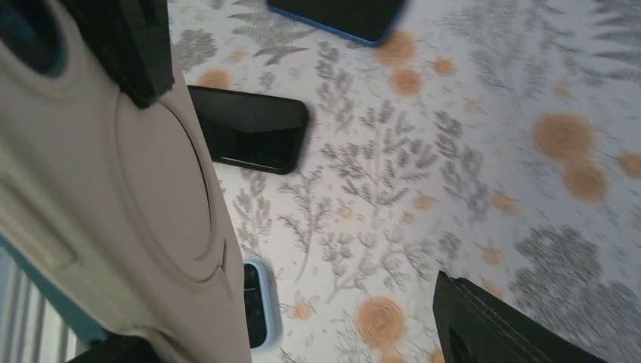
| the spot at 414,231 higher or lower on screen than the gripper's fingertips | higher |
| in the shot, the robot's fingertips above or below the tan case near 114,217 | below |
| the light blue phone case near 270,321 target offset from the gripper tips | left by 50 mm, down by 154 mm, forward by 127 mm |
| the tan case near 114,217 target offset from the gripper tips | left by 38 mm, up by 42 mm, back by 24 mm |
